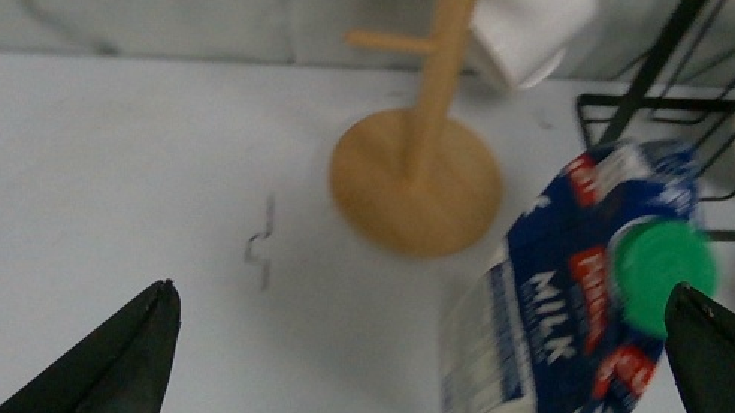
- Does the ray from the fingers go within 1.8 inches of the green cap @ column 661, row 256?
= no
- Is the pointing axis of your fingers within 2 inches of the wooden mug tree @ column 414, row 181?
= no
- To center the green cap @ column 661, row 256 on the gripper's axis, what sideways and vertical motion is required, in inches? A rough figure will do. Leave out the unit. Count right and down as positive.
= 3, 2
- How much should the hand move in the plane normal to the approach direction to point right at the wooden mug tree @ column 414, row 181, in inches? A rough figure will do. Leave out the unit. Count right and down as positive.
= 1, 6
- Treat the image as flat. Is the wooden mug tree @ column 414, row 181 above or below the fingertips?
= above
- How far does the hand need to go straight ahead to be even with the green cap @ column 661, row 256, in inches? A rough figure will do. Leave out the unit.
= 3
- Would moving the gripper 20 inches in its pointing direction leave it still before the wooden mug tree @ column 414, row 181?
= no
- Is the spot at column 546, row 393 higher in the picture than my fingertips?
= no
